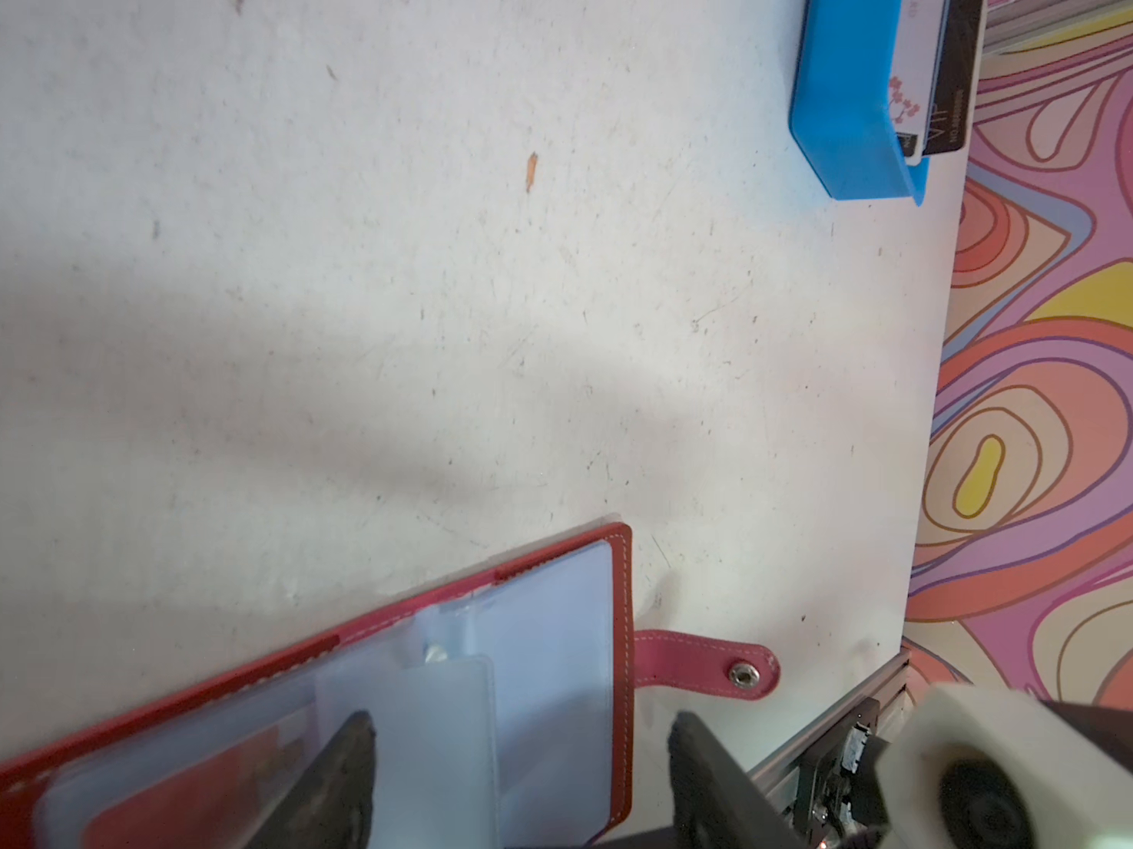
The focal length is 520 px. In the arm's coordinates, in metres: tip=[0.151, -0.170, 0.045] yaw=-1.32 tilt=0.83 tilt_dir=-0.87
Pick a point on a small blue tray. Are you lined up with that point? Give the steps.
Small blue tray: pixel (842, 120)
Where the gripper would land, going straight down: (424, 683)
Error right in the image ≈ 0.196 m
Error up in the image ≈ 0.162 m
Image right, in the arm's axes = (cos(yaw), sin(yaw)) = (cos(-1.32), sin(-1.32)) = (0.248, -0.969)
Image up, in the arm's axes = (-sin(yaw), cos(yaw)) = (0.969, 0.248)
Move = error right × image right + error up × image up = 0.196 × (0.248, -0.969) + 0.162 × (0.969, 0.248) = (0.206, -0.150) m
Goal = tip + move = (0.151, -0.170) + (0.206, -0.150) = (0.357, -0.320) m
Distance to move = √(0.206² + (-0.150)²) = 0.255 m
Lined up (within 0.02 m)? 0.255 ≥ 0.02, so no
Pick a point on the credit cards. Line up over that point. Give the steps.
Credit cards: pixel (922, 78)
Where the gripper would land, going straight down: (424, 683)
Error right in the image ≈ 0.238 m
Error up in the image ≈ 0.185 m
Image right, in the arm's axes = (cos(yaw), sin(yaw)) = (cos(-1.32), sin(-1.32)) = (0.248, -0.969)
Image up, in the arm's axes = (-sin(yaw), cos(yaw)) = (0.969, 0.248)
Move = error right × image right + error up × image up = 0.238 × (0.248, -0.969) + 0.185 × (0.969, 0.248) = (0.238, -0.185) m
Goal = tip + move = (0.151, -0.170) + (0.238, -0.185) = (0.389, -0.355) m
Distance to move = √(0.238² + (-0.185)²) = 0.301 m
Lined up already (within 0.02 m)? 0.301 ≥ 0.02, so no
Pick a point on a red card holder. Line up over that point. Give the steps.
Red card holder: pixel (621, 638)
Where the gripper would land, going straight down: (424, 683)
Error right in the image ≈ 0.077 m
Error up in the image ≈ -0.018 m (measured in the arm's xy plane; from this camera angle, the point appears above the landing spot)
Image right, in the arm's axes = (cos(yaw), sin(yaw)) = (cos(-1.32), sin(-1.32)) = (0.248, -0.969)
Image up, in the arm's axes = (-sin(yaw), cos(yaw)) = (0.969, 0.248)
Move = error right × image right + error up × image up = 0.077 × (0.248, -0.969) + (-0.018) × (0.969, 0.248) = (0.002, -0.079) m
Goal = tip + move = (0.151, -0.170) + (0.002, -0.079) = (0.153, -0.249) m
Distance to move = √(0.002² + (-0.079)²) = 0.079 m
Lined up already (within 0.02 m)? 0.079 ≥ 0.02, so no
